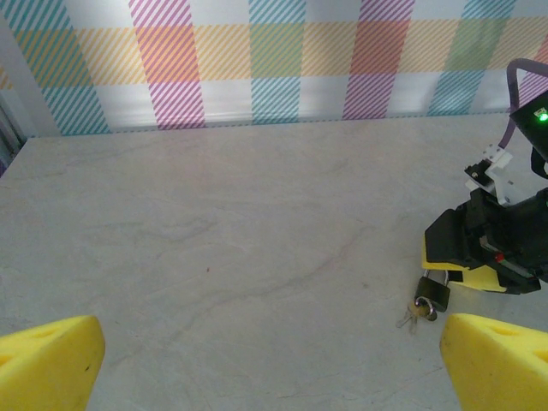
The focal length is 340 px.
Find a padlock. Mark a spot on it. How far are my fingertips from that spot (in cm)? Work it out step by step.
Where the fingertips would meet: pixel (272, 333), depth ≈ 9.3 cm
Padlock: pixel (437, 291), depth ≈ 35.4 cm
Forward = object depth - fingertip depth = 35.4 - 9.3 = 26.1 cm
Right of the fingertips ≈ 17.7 cm
Down from the fingertips ≈ 5.5 cm
Straight-line distance = √(forward² + right² + down²) = √(26.1² + 17.7² + 5.5²) = 32.0 cm
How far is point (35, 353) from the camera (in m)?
0.069
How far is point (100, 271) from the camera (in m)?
0.385
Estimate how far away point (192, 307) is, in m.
0.355
